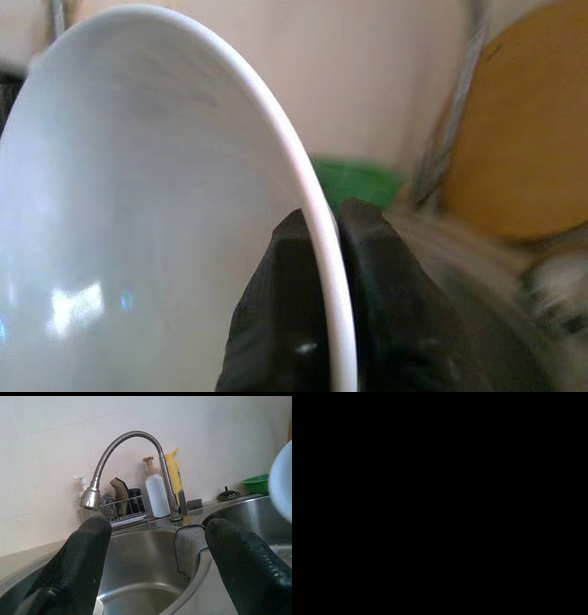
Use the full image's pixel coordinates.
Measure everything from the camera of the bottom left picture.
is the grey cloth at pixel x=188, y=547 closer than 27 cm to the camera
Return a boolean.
false
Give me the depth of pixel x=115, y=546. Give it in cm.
approx. 53.8 cm
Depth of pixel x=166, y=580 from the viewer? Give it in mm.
approx. 499 mm
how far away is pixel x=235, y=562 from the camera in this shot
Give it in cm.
approx. 7.3 cm
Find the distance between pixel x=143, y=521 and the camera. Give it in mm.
approx. 576 mm
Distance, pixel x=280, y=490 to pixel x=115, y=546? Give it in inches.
approx. 16.4 in
